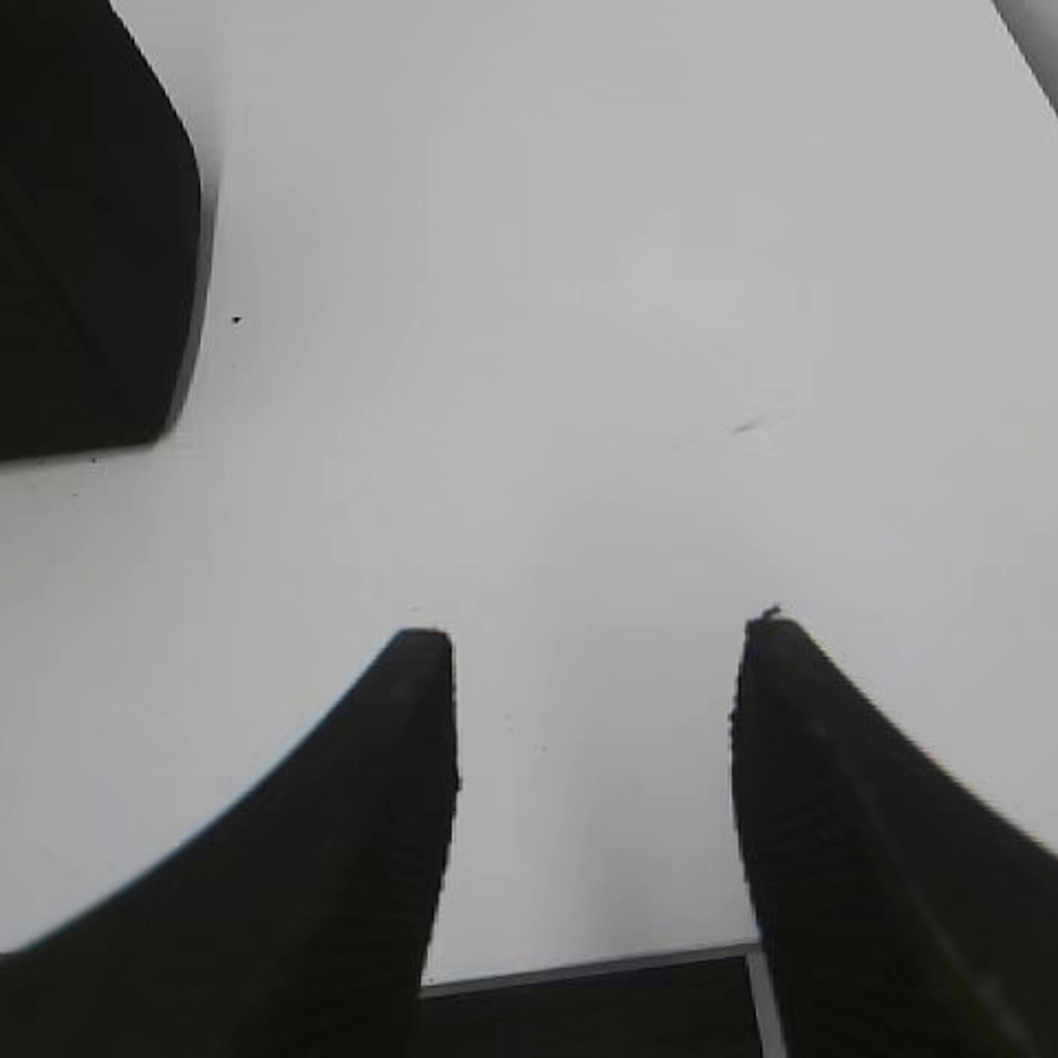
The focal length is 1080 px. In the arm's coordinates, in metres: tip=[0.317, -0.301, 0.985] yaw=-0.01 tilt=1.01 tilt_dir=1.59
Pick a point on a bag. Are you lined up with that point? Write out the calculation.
Bag: at (29, 221)
Spot straight below the gripper: (630, 1015)
Offset right in the picture ≈ -0.149 m
Offset up in the picture ≈ 0.175 m
Picture right, in the arm's axes = (cos(yaw), sin(yaw)) = (cos(-0.01), sin(-0.01)) = (1.000, -0.010)
Picture up, in the arm's axes = (-sin(yaw), cos(yaw)) = (0.010, 1.000)
Move = offset right * picture right + offset up * picture up = -0.149 * (1.000, -0.010) + 0.175 * (0.010, 1.000) = (-0.147, 0.176) m
Goal = tip + move = (0.317, -0.301) + (-0.147, 0.176) = (0.170, -0.125) m
Length of the move = sqrt((-0.147)^2 + 0.176^2) = 0.229 m
Lined up (within 0.02 m)? 0.229 >= 0.02, so no
